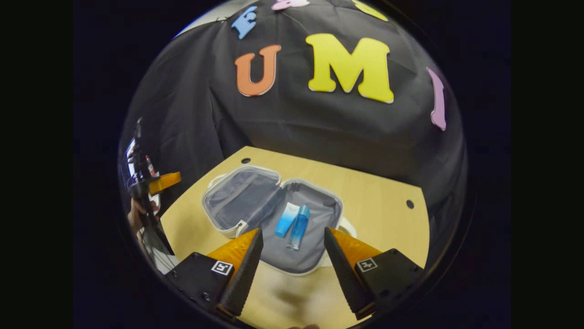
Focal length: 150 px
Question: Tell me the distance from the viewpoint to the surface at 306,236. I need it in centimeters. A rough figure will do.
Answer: 37

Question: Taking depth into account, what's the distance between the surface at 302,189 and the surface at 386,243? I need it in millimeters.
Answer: 370

